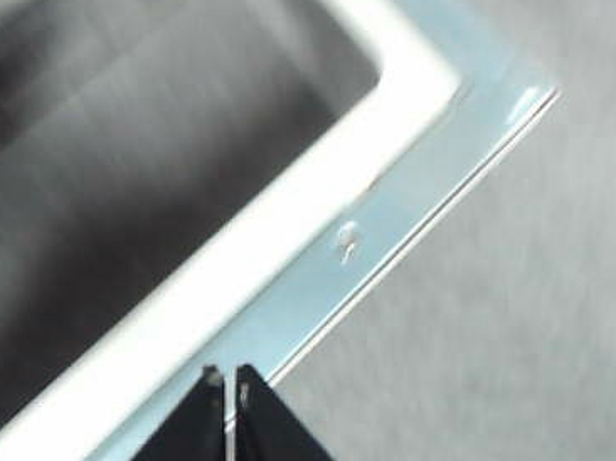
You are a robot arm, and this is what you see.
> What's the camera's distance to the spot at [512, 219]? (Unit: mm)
307 mm.
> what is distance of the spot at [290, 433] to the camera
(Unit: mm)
96 mm.
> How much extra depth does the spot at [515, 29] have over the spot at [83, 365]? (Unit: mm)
112 mm.
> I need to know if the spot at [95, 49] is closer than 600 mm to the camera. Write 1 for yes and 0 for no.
1
